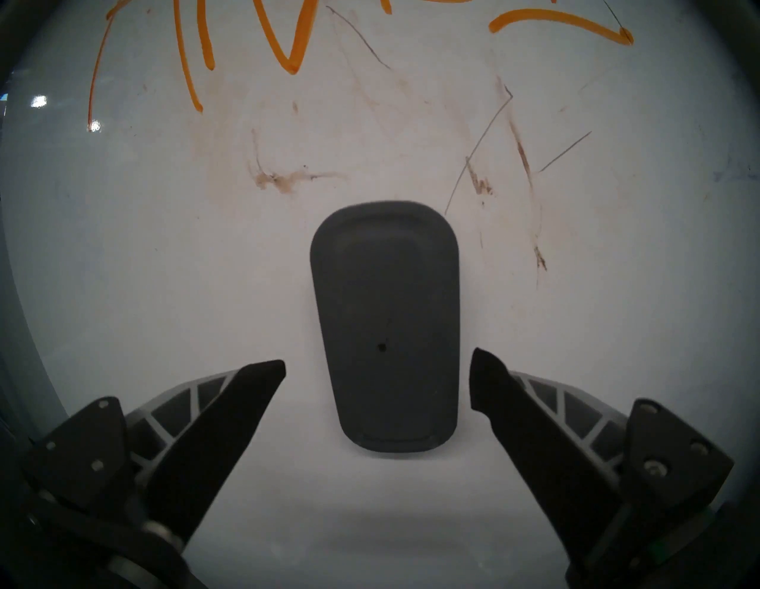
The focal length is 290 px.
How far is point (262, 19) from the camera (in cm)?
10.2
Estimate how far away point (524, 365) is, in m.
0.147
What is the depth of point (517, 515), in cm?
19.4
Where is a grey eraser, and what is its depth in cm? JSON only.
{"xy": [387, 325], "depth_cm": 12.0}
